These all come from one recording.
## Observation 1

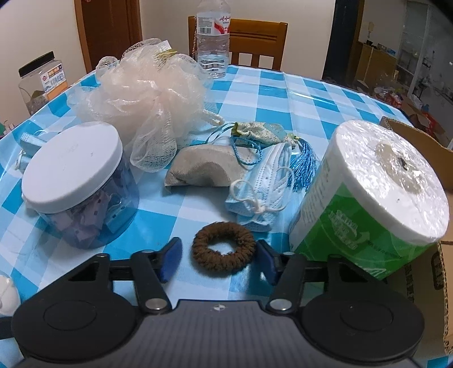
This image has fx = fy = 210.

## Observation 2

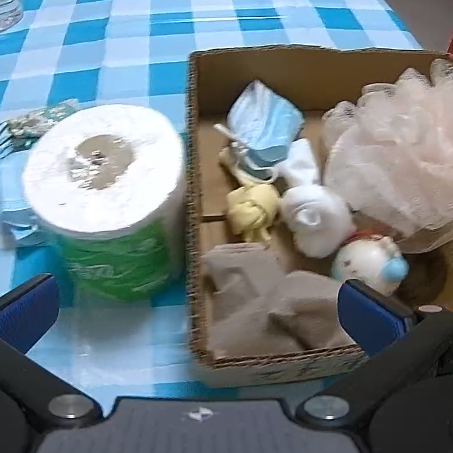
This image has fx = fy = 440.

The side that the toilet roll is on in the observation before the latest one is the right.
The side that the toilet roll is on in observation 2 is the left.
